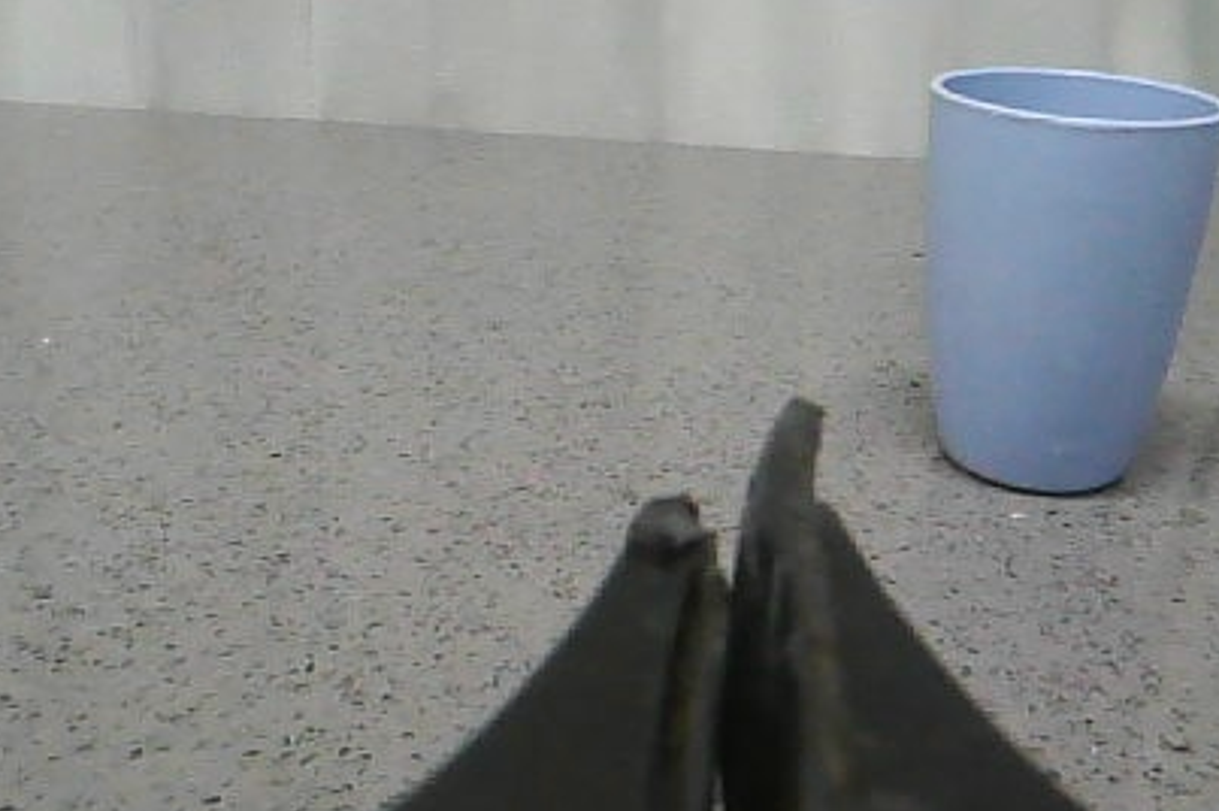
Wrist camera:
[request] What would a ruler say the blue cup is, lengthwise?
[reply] 12.2 cm.
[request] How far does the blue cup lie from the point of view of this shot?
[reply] 36.7 cm.
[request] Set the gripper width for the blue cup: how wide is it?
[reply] 6.7 cm.
